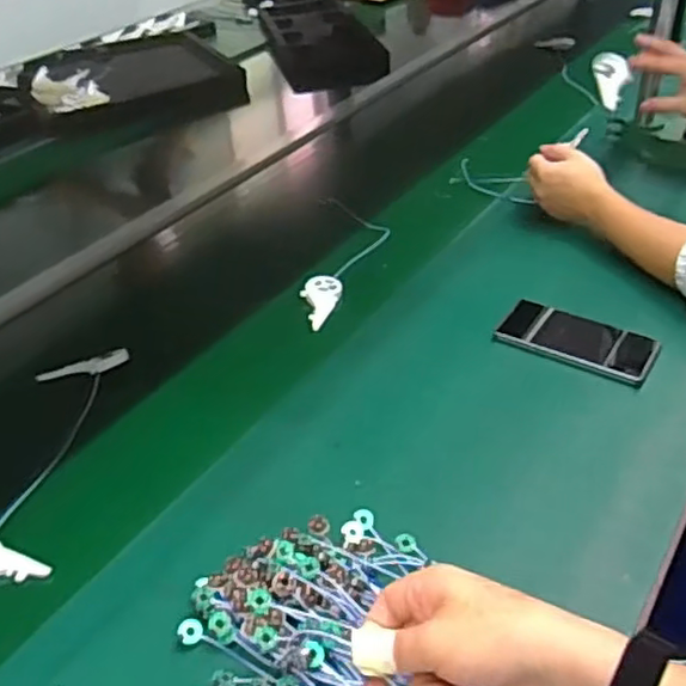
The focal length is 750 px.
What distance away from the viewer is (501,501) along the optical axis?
680 millimetres

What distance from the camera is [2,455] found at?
1832 millimetres

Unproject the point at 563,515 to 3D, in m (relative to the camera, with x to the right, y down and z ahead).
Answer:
(0.196, 0.153, 0.663)

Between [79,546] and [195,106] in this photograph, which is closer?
[79,546]

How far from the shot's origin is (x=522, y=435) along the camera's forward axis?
29.12 inches

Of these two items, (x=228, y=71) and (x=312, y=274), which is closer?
(x=312, y=274)

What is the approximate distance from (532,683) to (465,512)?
276mm

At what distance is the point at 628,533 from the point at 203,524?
36.0 centimetres

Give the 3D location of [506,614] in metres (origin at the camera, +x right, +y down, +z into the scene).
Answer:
(0.088, 0.146, 0.402)

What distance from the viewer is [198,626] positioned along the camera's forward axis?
56.9 cm

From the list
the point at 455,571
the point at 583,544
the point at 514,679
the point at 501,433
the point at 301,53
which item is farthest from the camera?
the point at 301,53

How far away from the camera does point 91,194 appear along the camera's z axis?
214.9 cm

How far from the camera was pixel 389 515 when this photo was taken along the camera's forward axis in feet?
2.16

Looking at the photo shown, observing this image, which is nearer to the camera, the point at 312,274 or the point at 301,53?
the point at 312,274

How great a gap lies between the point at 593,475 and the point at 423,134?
148.3cm

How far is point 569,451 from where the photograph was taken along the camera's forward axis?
0.72m

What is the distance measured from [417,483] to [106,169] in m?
1.73

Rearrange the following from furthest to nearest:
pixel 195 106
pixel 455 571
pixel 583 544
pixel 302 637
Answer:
pixel 195 106, pixel 583 544, pixel 302 637, pixel 455 571

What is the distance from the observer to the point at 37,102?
1.46m

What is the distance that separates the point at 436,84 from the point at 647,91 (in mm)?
877

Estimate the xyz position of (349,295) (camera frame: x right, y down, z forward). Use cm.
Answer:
(0.8, -5.9, 92.8)

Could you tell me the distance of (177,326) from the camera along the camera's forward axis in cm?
207.7

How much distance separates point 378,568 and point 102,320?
4.990 ft
